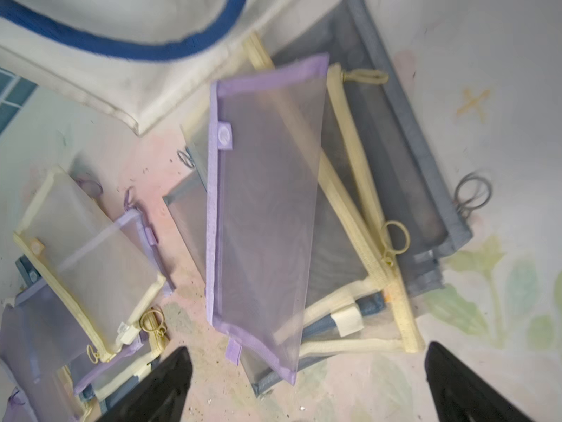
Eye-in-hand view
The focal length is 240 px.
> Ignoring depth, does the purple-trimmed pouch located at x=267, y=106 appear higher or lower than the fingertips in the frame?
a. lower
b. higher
b. higher
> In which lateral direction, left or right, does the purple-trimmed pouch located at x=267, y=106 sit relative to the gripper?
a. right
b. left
b. left
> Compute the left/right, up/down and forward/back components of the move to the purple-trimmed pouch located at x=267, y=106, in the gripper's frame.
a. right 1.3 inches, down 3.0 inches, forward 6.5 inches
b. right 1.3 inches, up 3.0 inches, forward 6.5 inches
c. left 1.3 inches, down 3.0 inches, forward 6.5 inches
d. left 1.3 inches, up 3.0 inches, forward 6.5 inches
d. left 1.3 inches, up 3.0 inches, forward 6.5 inches
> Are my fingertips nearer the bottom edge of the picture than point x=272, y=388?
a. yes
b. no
b. no
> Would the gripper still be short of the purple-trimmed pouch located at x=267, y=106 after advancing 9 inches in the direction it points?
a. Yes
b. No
b. No
